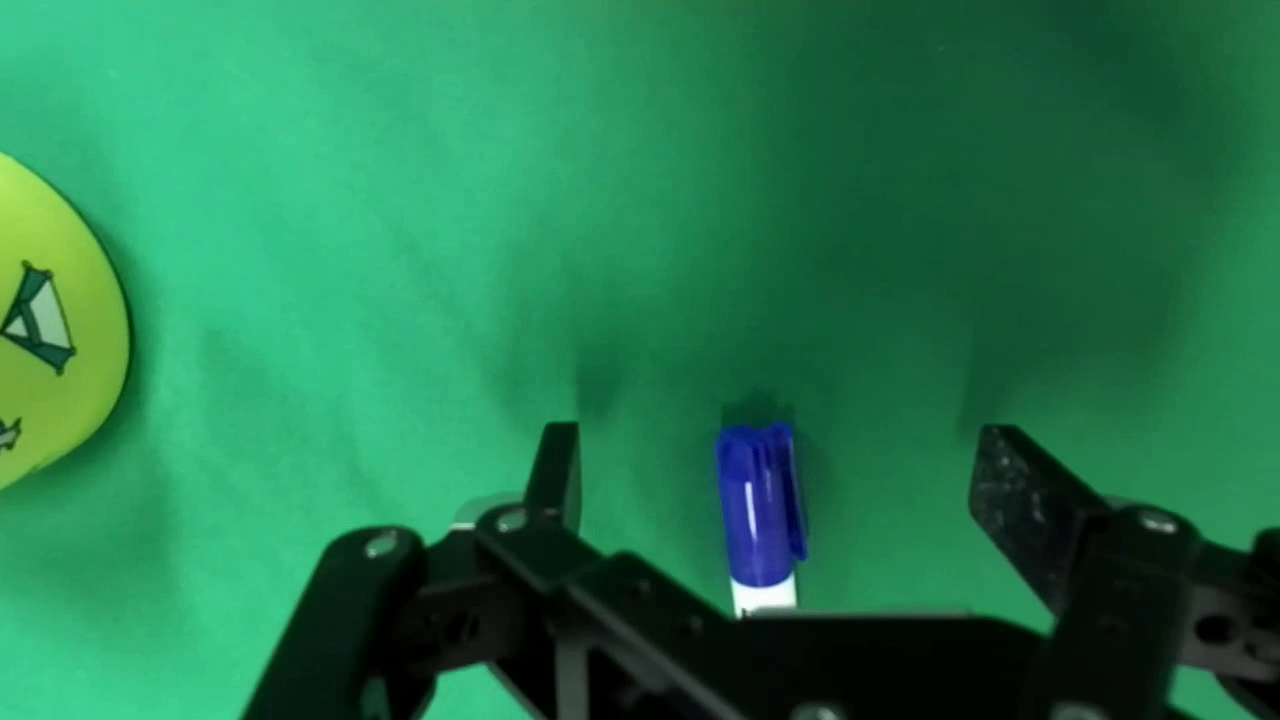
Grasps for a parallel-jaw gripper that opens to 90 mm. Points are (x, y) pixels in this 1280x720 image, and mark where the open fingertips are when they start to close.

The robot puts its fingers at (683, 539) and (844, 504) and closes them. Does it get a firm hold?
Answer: Yes

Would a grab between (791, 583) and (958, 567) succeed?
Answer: No

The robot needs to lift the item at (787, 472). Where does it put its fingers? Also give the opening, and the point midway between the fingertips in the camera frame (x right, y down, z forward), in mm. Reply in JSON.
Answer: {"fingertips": [[676, 515], [846, 491]], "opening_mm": 43, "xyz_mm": [29, 35, 184]}

